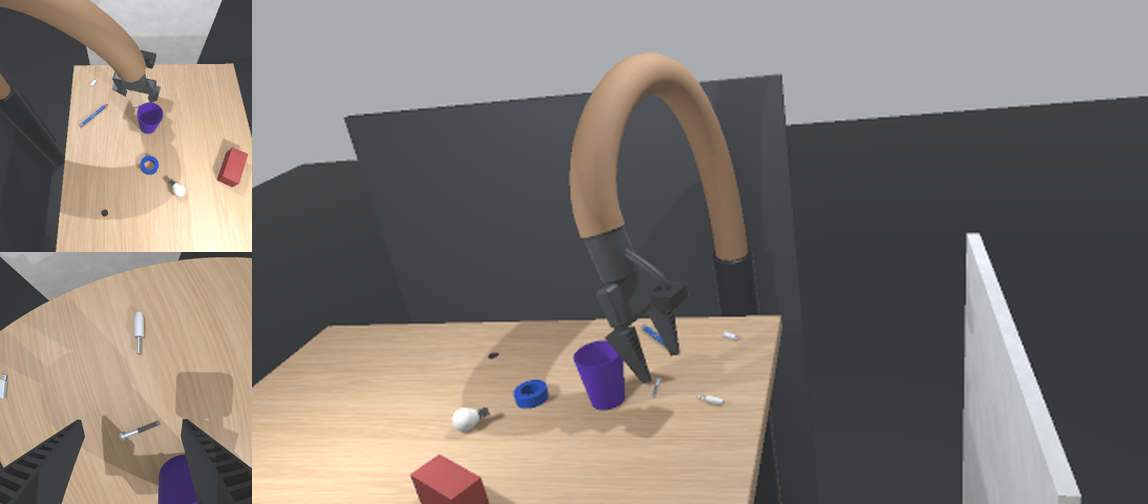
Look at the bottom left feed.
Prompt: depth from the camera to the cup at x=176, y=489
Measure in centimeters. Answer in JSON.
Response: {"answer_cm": 10.1}

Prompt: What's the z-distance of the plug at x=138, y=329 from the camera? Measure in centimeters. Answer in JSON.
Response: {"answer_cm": 15.7}

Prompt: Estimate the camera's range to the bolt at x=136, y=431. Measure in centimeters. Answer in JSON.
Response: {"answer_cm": 15.9}

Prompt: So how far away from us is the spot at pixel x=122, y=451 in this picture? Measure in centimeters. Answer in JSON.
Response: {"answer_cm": 16.8}

